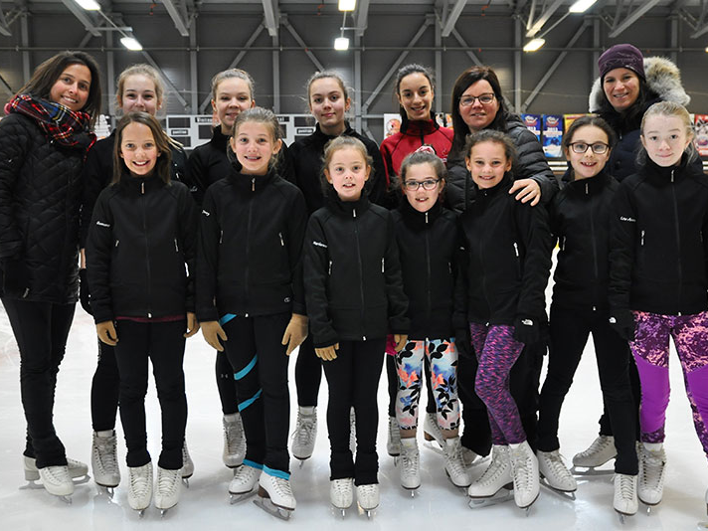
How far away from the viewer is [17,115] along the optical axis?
2.16 meters

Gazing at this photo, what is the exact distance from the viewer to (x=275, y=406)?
2.10m

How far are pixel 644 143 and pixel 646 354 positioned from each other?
68 cm

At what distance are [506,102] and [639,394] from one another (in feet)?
3.92

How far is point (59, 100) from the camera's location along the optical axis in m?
2.26

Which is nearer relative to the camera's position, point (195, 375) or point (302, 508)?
point (302, 508)

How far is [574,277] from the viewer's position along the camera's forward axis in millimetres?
2053

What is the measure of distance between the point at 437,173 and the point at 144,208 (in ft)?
3.22

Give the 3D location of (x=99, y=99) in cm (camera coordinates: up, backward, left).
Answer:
(64, -245, 98)

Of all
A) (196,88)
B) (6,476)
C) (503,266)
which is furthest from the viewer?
(196,88)

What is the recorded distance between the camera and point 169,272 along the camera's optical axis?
207 cm

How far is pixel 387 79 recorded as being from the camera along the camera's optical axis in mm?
13342

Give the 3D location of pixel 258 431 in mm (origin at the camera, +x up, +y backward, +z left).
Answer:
(-590, -2232, 341)

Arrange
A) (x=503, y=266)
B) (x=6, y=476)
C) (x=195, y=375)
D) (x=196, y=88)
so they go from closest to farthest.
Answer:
(x=503, y=266), (x=6, y=476), (x=195, y=375), (x=196, y=88)

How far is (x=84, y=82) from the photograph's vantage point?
2.30 metres

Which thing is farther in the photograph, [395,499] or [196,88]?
[196,88]

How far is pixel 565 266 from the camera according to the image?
209 cm

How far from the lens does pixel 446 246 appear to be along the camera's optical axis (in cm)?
216

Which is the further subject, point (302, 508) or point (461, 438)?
point (461, 438)

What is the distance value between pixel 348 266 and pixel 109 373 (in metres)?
0.98

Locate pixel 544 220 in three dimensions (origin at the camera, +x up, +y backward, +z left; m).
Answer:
(0.15, -2.05, -0.63)

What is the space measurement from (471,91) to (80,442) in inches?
88.5

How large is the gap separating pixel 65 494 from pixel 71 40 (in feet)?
43.9
